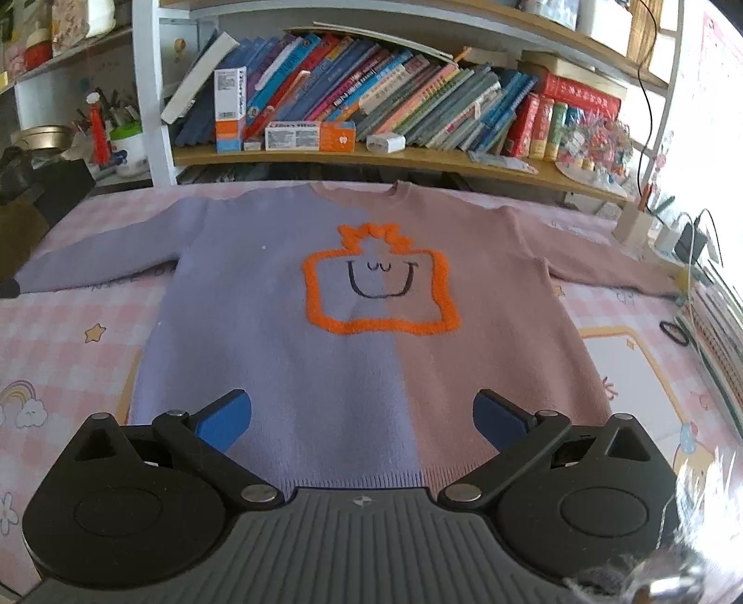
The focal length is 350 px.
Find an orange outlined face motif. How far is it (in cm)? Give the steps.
Location: (400, 271)
Edge pixels: (304, 278), (447, 279)
Size in the image = sqrt((447 - 304)**2 + (279 - 278)**2) = 143 px
True size ~ 13.7 cm
Depth = focal length * true size / size in the image = 350 * 13.7 / 143 = 33.5 cm
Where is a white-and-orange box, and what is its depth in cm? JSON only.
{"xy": [282, 135], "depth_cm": 48.9}
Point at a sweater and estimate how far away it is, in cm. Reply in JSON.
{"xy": [362, 317], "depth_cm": 28.6}
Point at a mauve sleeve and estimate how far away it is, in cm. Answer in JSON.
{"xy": [120, 252], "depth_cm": 34.8}
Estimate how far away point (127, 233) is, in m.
0.38
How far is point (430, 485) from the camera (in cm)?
18.7
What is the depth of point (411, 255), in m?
0.35
